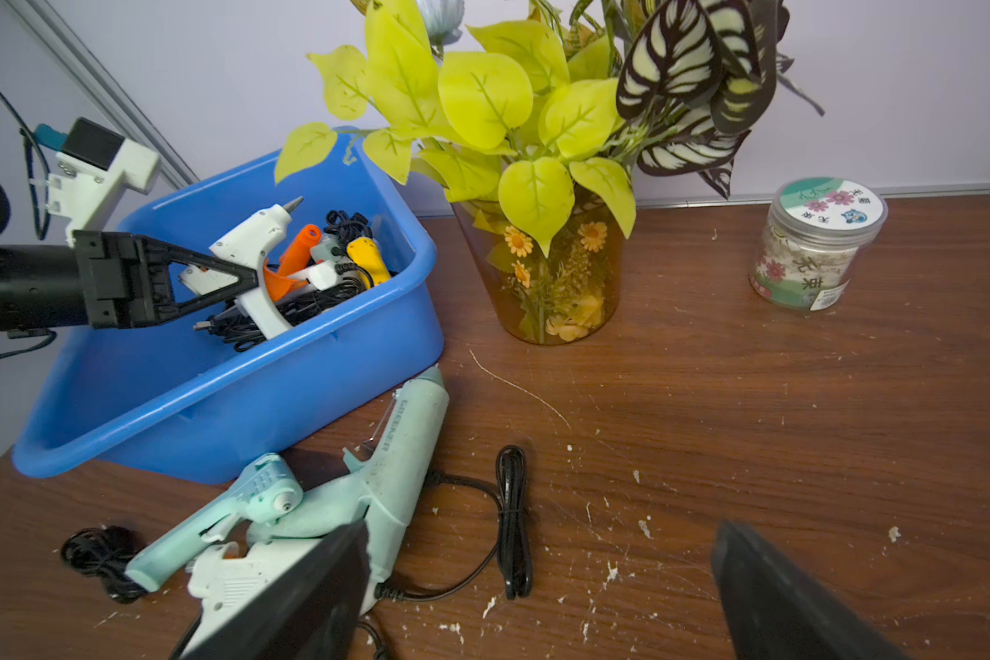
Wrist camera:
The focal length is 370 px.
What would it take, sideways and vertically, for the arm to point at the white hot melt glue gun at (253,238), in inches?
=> left by 10.3 and up by 0.3
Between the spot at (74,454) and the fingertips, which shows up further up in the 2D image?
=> the spot at (74,454)
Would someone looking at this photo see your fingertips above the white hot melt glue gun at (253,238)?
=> no
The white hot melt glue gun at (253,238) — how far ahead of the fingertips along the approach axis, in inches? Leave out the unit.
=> 11.1
